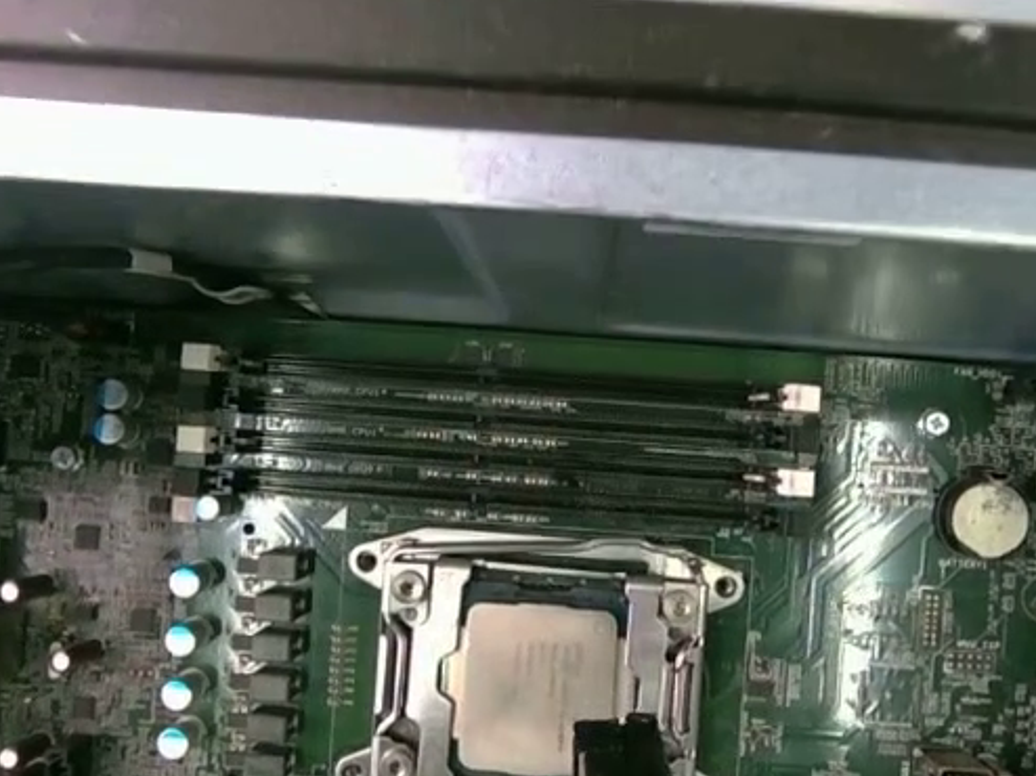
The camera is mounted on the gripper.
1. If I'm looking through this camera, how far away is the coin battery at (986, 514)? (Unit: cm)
21.3 cm.
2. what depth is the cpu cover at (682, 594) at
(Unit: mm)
211 mm.
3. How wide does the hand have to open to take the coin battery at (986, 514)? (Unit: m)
0.023 m.
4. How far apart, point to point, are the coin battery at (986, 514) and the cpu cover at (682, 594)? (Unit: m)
0.081 m.
